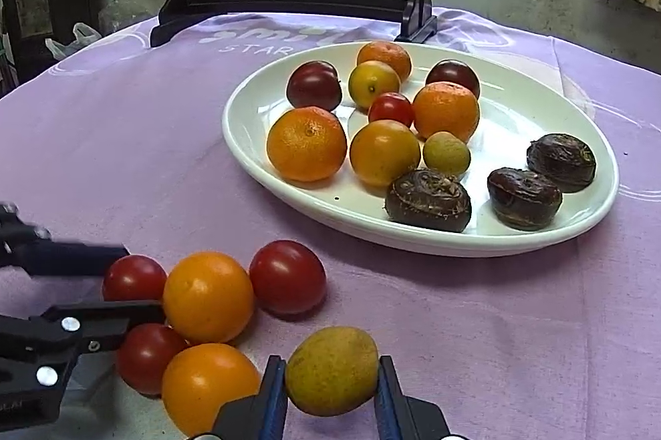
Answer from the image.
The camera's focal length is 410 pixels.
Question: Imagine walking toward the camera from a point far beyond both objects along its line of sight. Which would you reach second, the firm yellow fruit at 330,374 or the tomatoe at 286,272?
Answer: the firm yellow fruit

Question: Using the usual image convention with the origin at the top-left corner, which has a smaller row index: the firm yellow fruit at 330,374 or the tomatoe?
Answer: the tomatoe

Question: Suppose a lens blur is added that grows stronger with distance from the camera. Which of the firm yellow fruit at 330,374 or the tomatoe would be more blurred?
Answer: the tomatoe

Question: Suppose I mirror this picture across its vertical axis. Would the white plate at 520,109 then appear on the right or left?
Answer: left

